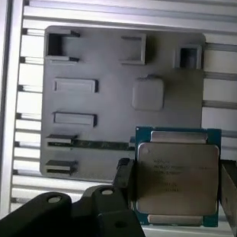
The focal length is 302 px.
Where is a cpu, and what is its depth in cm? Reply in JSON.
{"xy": [176, 177], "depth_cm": 15.8}
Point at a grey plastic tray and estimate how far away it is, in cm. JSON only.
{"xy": [116, 99], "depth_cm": 41.0}
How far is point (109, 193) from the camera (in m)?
0.114
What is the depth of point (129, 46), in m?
0.408
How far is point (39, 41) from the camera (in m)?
0.416
